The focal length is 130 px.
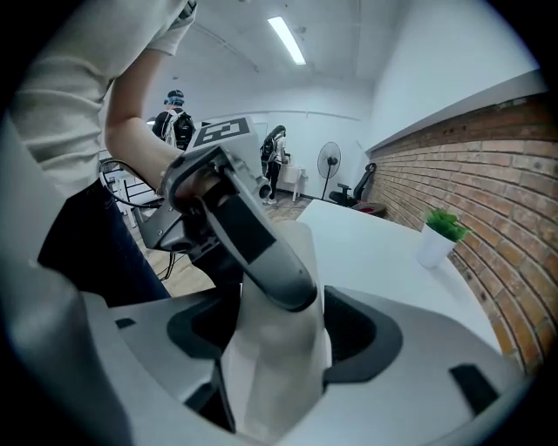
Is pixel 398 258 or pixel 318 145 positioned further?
pixel 318 145

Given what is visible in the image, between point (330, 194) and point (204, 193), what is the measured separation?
2650 millimetres

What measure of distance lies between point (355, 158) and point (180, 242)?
3.46 m

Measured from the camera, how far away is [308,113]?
2659 mm

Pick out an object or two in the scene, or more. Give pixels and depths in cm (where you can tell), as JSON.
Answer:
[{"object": "person", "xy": [179, 121]}, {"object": "fan", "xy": [328, 157], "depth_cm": 275.7}, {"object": "small potted plant", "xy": [436, 240]}, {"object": "brick wall", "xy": [488, 173]}]

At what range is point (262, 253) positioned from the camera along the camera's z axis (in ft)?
0.29

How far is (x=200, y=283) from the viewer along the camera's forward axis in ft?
2.73

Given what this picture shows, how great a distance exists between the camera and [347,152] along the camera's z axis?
267.9cm

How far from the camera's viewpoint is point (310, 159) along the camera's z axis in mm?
3083

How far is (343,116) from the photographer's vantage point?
2382 mm

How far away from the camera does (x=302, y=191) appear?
345.8 centimetres

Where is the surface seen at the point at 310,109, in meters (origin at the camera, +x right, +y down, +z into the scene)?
(0.726, -2.757, 2.589)

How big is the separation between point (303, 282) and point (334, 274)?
6.00 inches

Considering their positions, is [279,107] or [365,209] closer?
[365,209]

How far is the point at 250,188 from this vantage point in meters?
0.14

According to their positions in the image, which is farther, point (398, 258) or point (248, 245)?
point (398, 258)

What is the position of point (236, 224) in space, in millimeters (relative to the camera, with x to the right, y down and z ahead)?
(-33, 1, 95)

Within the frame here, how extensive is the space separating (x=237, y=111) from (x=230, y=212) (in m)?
4.85
